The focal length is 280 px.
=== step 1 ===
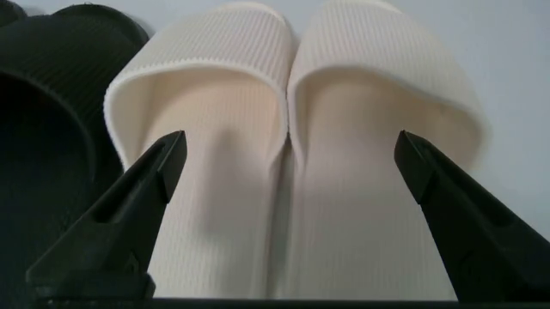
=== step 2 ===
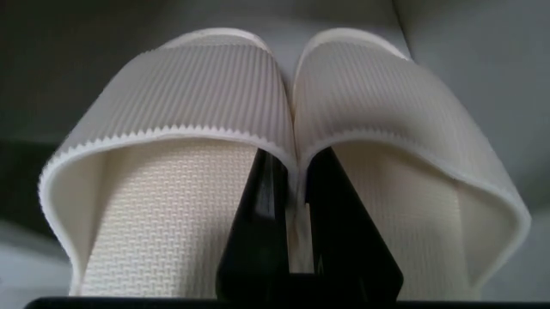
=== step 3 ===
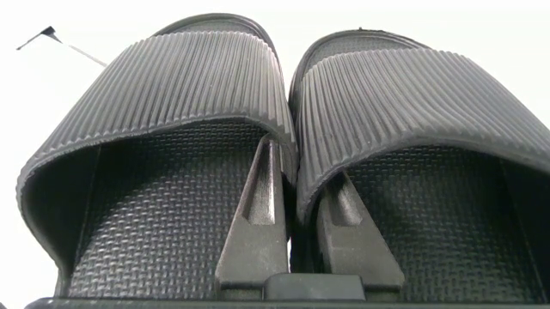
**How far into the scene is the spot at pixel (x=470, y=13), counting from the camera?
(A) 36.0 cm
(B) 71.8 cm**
(A)

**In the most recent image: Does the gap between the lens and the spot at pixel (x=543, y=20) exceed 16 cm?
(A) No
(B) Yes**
(B)

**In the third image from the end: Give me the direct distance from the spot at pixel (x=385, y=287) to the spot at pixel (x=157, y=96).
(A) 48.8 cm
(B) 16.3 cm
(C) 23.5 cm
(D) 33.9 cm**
(B)

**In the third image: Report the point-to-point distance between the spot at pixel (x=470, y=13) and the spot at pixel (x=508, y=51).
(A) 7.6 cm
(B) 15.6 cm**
(A)

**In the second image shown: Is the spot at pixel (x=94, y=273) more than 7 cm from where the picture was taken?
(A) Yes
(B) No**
(A)

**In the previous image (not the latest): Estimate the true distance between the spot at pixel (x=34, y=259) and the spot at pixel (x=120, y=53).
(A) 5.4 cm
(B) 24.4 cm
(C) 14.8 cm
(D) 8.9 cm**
(C)

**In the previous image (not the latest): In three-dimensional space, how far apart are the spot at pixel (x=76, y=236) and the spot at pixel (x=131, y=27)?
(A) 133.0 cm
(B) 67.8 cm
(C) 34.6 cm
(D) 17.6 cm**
(D)

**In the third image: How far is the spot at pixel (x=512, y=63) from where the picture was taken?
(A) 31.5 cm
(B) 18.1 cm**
(A)

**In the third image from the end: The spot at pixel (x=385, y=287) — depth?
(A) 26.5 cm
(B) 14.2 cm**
(B)

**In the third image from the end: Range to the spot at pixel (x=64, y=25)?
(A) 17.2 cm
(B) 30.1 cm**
(A)

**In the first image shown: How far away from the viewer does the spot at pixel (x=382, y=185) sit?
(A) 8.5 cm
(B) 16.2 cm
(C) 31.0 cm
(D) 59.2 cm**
(B)

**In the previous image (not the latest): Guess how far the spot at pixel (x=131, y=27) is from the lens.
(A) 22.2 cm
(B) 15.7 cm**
(A)

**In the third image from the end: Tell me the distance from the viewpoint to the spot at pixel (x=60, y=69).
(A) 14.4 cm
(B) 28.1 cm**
(A)

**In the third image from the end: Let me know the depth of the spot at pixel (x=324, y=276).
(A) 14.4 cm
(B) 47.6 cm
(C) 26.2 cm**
(A)

